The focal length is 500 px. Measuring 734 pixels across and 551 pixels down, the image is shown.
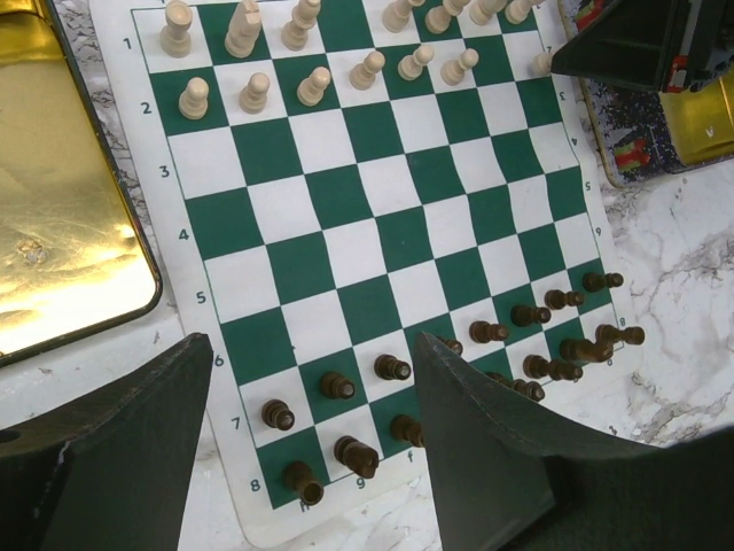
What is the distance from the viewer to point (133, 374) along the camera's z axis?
10.6 centimetres

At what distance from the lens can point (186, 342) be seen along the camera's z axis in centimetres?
13.0

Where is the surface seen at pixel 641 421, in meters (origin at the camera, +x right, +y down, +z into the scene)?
(0.220, 0.117, 0.409)

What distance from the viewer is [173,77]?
27.9cm

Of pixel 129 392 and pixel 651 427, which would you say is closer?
pixel 129 392

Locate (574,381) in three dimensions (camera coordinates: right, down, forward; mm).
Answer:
(149, 77, 369)

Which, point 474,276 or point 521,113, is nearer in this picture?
point 474,276

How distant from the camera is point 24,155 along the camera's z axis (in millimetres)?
242

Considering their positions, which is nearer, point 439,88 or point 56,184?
point 56,184

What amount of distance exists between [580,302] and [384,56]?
8.74 inches

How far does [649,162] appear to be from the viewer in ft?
1.255

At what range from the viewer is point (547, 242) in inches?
15.07

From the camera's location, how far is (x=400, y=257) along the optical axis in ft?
1.079

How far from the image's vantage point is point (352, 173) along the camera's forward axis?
1.050 feet

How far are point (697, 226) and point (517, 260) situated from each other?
20.7 centimetres

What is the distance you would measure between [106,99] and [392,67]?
18.3 centimetres

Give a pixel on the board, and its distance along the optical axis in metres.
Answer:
[337,231], 0.312 metres

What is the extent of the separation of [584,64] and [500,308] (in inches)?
6.77
